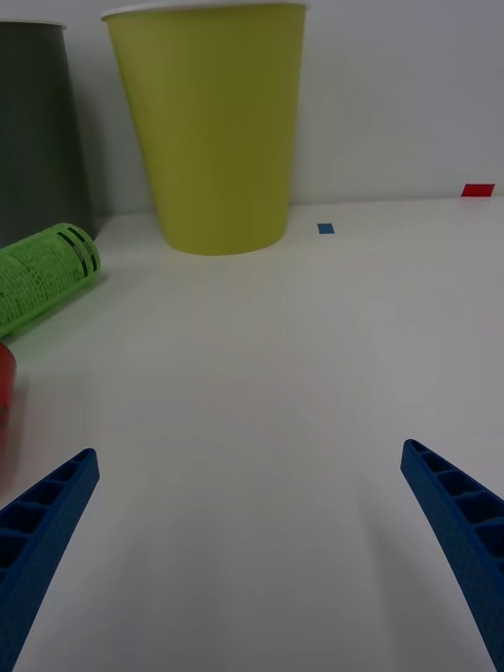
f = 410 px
the bottle seen at (x=43, y=275) camera range: 355 mm
the spot at pixel (x=405, y=520) distance to camera: 202 mm
the light green bin seen at (x=211, y=127) z distance from camera: 392 mm
further back: the spot at pixel (x=348, y=611) or the spot at pixel (x=309, y=326): The spot at pixel (x=309, y=326)
distance between the light green bin seen at (x=211, y=127) and the bottle seen at (x=43, y=275): 208 mm
the spot at pixel (x=330, y=311) camera depth: 367 mm
shallower of the spot at pixel (x=46, y=596) and the spot at pixel (x=57, y=385): The spot at pixel (x=46, y=596)
